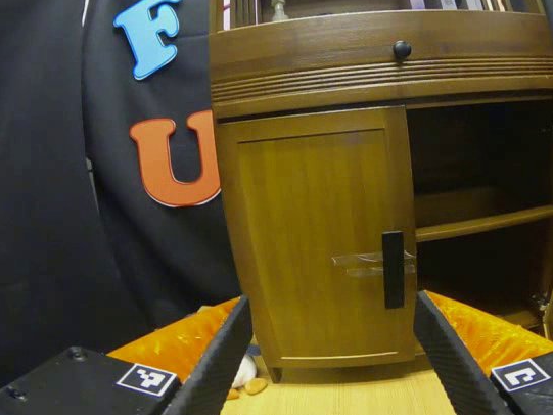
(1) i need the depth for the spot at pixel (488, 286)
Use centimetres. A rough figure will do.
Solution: Approximately 62 cm
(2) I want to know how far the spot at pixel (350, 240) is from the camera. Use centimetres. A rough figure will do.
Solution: Approximately 44 cm
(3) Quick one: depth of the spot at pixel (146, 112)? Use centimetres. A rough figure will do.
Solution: Approximately 88 cm
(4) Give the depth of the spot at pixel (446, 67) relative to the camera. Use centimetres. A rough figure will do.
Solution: Approximately 35 cm
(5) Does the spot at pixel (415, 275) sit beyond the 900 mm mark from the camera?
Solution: No
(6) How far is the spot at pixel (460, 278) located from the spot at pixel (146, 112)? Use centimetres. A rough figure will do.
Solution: Approximately 99 cm
